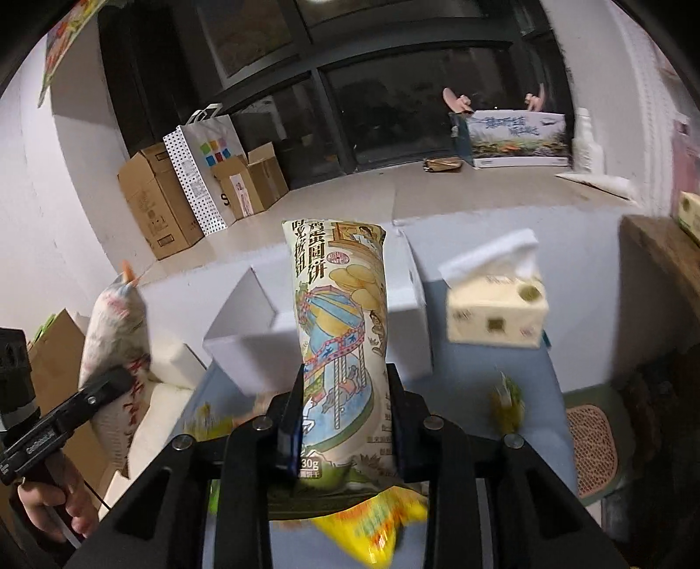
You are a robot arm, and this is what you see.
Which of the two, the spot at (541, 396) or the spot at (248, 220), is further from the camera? It would be the spot at (248, 220).
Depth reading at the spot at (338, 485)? I'd estimate 2.7 inches.
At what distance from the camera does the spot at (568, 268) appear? About 15.2 inches from the camera.
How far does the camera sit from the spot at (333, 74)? Approximately 26.8 inches.
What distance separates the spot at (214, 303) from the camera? 25.7 inches or so.
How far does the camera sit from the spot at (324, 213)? I'd estimate 22.5 inches.
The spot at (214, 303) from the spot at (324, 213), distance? approx 14.5 inches
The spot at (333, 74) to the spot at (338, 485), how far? 41.2 inches
